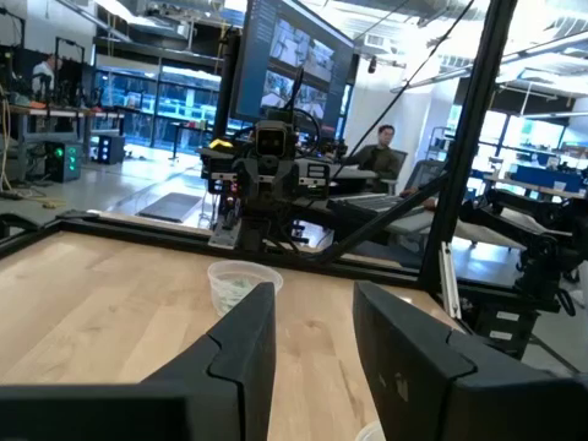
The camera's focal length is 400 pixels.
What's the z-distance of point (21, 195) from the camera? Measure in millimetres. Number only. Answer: 3455
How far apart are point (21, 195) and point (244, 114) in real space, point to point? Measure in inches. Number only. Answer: 128.1
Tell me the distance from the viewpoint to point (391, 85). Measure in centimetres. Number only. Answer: 478.3
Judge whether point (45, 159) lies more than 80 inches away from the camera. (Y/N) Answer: Y
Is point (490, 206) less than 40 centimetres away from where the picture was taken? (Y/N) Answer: N
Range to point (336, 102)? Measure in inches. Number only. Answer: 65.3
